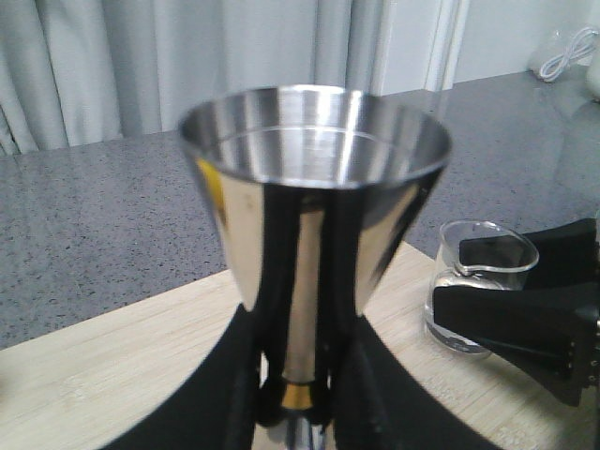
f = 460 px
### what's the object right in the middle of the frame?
It's a shiny metal cup that flares out toward the top, like a jigger.

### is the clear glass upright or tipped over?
Upright

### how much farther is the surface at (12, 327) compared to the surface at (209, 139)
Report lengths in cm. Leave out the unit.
19.0

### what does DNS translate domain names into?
IP addresses

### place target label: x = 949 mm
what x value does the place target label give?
The place target label gives x = 949 mm.

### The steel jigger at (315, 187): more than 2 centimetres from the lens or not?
Yes.

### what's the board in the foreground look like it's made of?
Light wood

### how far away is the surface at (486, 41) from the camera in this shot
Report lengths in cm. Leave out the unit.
89.2

